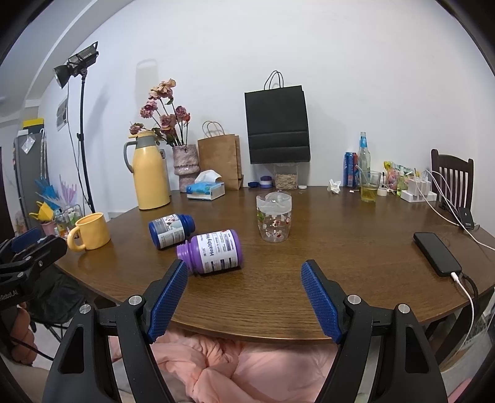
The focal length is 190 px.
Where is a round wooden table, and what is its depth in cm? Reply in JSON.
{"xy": [340, 247], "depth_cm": 33.8}
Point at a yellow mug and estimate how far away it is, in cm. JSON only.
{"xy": [90, 231], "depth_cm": 37.0}
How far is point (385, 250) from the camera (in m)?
0.297
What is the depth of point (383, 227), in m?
0.389
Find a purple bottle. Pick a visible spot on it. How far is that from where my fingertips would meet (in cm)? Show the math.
Where the fingertips would meet: at (246, 262), depth ≈ 12.9 cm
Purple bottle: at (213, 252), depth ≈ 27.7 cm
Forward = object depth − fingertip depth = 27.7 − 12.9 = 14.8 cm
Right of the fingertips ≈ -4.7 cm
Down from the fingertips ≈ 2.6 cm
Distance = √(forward² + right² + down²) = √(14.8² + (-4.7)² + 2.6²) = 15.7 cm
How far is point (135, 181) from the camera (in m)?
0.661
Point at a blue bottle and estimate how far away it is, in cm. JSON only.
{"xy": [171, 230], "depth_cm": 37.5}
